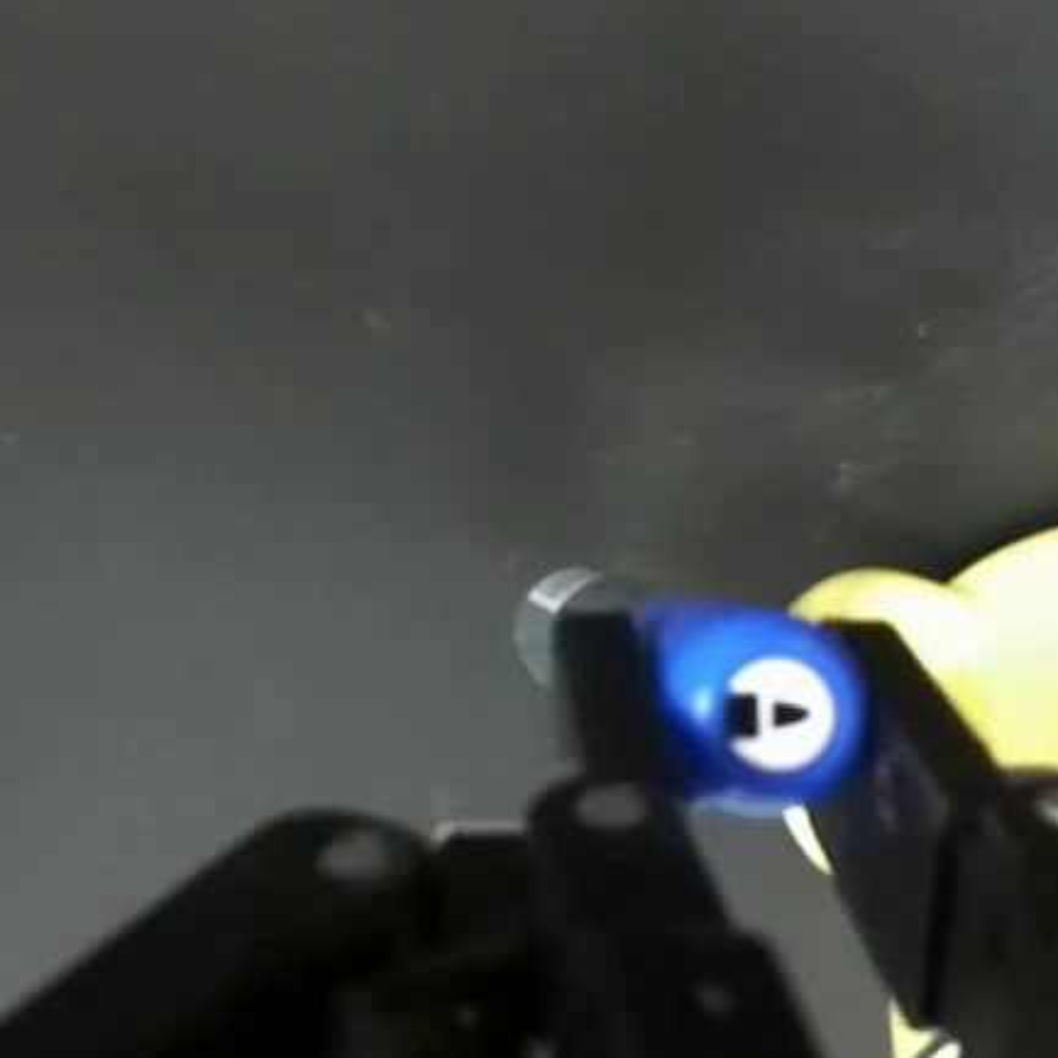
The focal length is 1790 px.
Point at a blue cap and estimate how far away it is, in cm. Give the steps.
Pixel: (763, 697)
Edge pixels: (737, 610), (789, 806)
Size in pixels = sqrt((789 - 737)^2 + (806 - 610)^2) = 203 px
Physical size: about 1.7 cm
Depth = focal length * physical size / size in pixels = 1790 * 1.7 / 203 = 15.0 cm
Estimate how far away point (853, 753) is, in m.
0.155
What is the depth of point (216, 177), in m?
0.263
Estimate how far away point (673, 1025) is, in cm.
9.6
